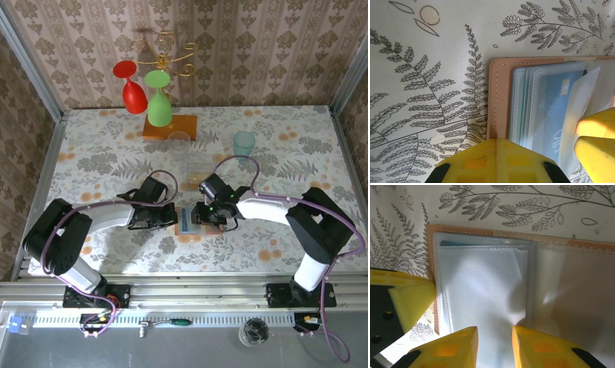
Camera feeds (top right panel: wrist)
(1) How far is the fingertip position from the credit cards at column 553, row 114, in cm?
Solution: Around 4.6 centimetres, I'd say.
